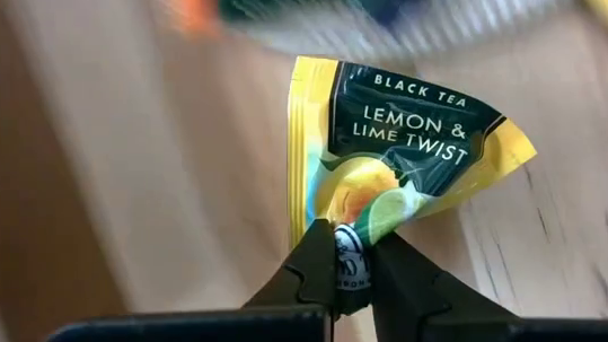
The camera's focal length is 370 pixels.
1. Quick sanity check: the yellow sachet at x=399, y=142 more than 40 mm out from the camera? True or false?
True
2. From this vantage point, how far off is the spot at pixel x=562, y=98?
105 mm
3. What's the straight distance from the yellow sachet at x=399, y=142 over to the spot at pixel x=100, y=254?
122 mm
4. How far does the spot at pixel x=474, y=198 sit from the spot at pixel x=375, y=110?
47 mm
5. Tell me the distance between the camera and the spot at pixel x=323, y=187.
101 mm
6. Is the spot at pixel x=375, y=110 out past 120 mm from the camera? True or false?
False
7. i need the depth for the spot at pixel x=605, y=7
95 mm
8. Okay, the spot at pixel x=474, y=198 versus the spot at pixel x=100, y=254: which one's closer to the camera?
The spot at pixel x=474, y=198
